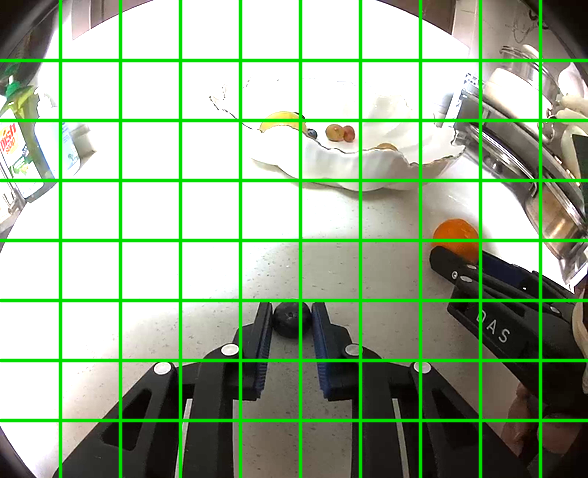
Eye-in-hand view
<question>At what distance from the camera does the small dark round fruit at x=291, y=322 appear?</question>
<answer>114 mm.</answer>
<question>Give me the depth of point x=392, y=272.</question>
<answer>151 mm.</answer>
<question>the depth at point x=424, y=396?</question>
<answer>48 mm.</answer>
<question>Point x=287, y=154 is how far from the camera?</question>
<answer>150 mm.</answer>
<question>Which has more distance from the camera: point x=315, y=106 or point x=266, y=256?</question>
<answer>Point x=315, y=106.</answer>
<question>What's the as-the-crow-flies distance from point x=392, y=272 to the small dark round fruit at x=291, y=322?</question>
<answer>84 mm.</answer>
